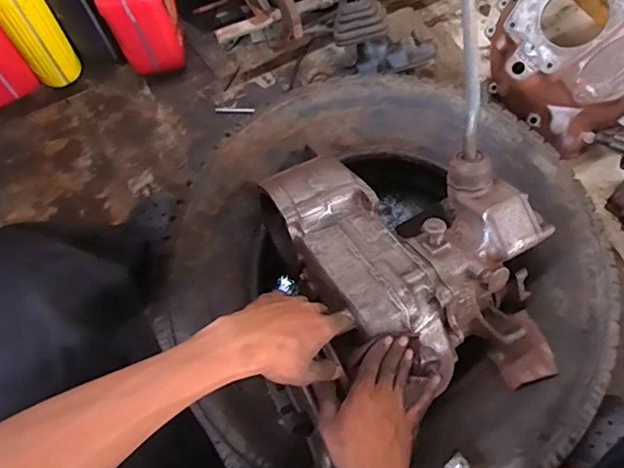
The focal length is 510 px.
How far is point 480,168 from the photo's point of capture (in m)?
0.669

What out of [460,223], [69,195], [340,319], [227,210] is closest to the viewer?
[340,319]

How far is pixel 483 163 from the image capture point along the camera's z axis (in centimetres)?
66.9

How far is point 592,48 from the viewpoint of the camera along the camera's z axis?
2.674ft

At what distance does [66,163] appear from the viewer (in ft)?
3.460

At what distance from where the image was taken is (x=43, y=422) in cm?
37.9

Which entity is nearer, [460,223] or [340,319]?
[340,319]

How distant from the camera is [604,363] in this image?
70.2 centimetres

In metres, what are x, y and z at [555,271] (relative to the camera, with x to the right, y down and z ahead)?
(0.366, 0.056, 0.751)

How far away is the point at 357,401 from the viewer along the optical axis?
1.728 ft

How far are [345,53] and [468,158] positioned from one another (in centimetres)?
56.1

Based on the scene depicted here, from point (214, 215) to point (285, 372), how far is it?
0.408 m

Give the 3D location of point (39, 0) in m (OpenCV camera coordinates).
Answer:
(-0.501, -0.431, 0.921)

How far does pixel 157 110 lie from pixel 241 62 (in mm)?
210

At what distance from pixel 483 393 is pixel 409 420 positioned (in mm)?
225

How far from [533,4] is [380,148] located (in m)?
0.378

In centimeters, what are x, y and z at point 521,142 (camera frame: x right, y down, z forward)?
(34.6, -15.2, 81.0)

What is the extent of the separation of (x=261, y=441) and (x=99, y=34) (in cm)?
84.7

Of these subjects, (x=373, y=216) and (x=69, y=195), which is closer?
(x=373, y=216)

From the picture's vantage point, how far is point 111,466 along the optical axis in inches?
15.45

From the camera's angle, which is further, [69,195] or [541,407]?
[69,195]

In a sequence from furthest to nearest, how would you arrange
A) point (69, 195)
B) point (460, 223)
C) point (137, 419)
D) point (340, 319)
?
point (69, 195)
point (460, 223)
point (340, 319)
point (137, 419)

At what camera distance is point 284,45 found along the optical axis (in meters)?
1.100
